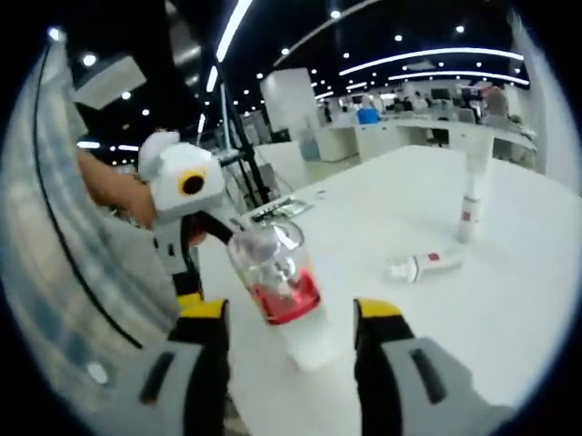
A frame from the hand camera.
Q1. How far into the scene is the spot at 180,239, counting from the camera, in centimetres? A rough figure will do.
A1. Around 16 centimetres.

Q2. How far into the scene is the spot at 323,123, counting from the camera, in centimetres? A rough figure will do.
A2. Around 357 centimetres.

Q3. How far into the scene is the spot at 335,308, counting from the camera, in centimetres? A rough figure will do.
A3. Around 22 centimetres.

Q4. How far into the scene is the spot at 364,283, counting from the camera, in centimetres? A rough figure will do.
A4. Around 24 centimetres.

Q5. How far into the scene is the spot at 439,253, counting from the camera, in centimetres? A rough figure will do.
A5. Around 20 centimetres.

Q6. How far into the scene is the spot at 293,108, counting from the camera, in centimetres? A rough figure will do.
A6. Around 410 centimetres.

